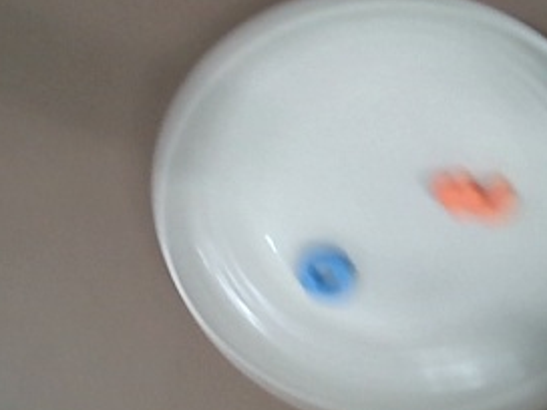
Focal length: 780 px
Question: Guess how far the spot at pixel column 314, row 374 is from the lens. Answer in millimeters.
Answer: The spot at pixel column 314, row 374 sits about 370 mm away.

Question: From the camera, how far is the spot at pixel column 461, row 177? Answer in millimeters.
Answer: Estimated at 318 mm.

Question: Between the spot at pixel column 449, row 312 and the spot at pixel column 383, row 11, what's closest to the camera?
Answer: the spot at pixel column 383, row 11

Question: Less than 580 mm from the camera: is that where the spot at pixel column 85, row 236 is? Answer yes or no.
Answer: Yes.

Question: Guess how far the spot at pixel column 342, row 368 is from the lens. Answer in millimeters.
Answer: Approximately 369 mm.

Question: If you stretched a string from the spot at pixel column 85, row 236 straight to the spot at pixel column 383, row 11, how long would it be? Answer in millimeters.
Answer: My estimate is 185 mm.

